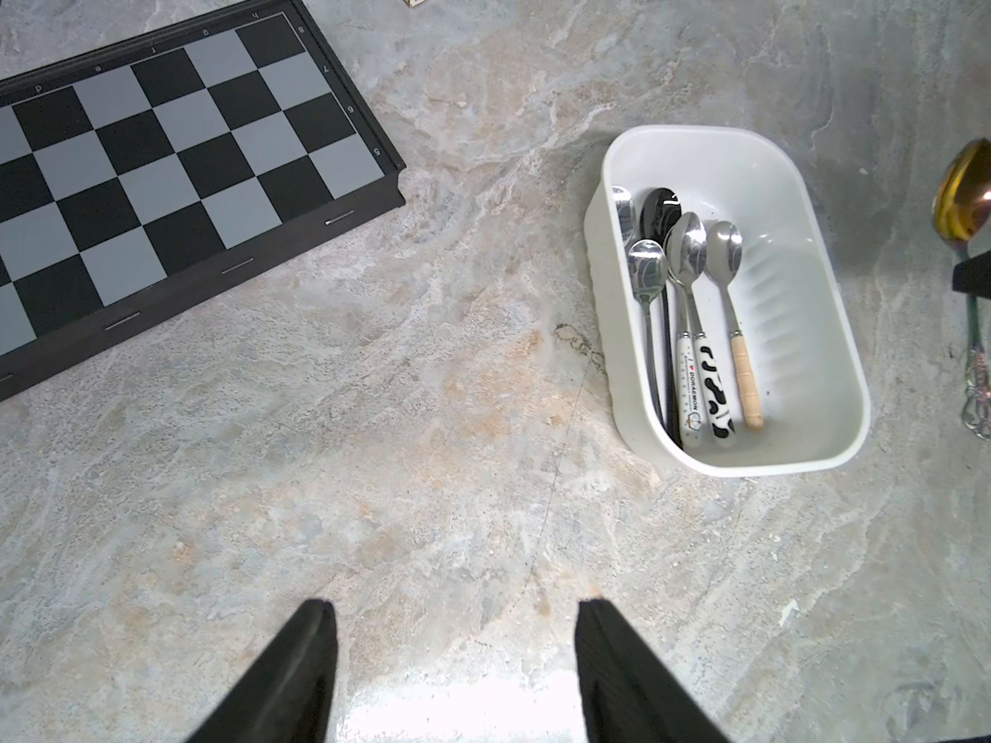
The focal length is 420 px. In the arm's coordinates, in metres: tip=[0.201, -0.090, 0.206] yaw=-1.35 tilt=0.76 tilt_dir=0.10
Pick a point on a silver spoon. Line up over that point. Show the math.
Silver spoon: at (724, 241)
Where the gripper would land: (422, 549)
Offset right in the picture ~ 0.253 m
Offset up in the picture ~ 0.231 m
Picture right, in the arm's axes = (cos(yaw), sin(yaw)) = (cos(-1.35), sin(-1.35)) = (0.219, -0.976)
Picture up, in the arm's axes = (-sin(yaw), cos(yaw)) = (0.976, 0.219)
Move = offset right * picture right + offset up * picture up = 0.253 * (0.219, -0.976) + 0.231 * (0.976, 0.219) = (0.281, -0.196) m
Target = tip + move = (0.201, -0.090) + (0.281, -0.196) = (0.482, -0.286) m
Length of the move = sqrt(0.281**2 + (-0.196)**2) = 0.343 m
Lined up before the move (within 0.02 m)? 0.343 >= 0.02, so no
